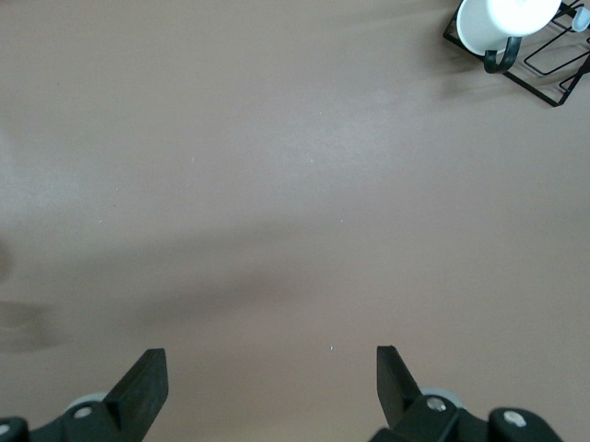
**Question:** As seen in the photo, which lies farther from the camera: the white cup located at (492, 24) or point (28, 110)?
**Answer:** point (28, 110)

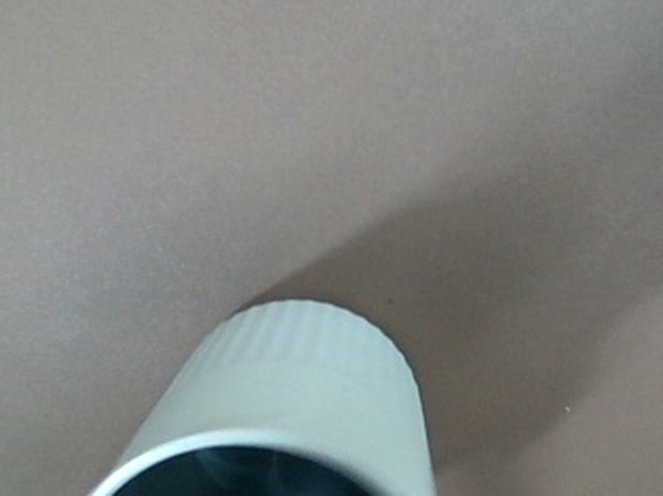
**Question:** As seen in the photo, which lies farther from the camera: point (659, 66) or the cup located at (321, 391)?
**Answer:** point (659, 66)

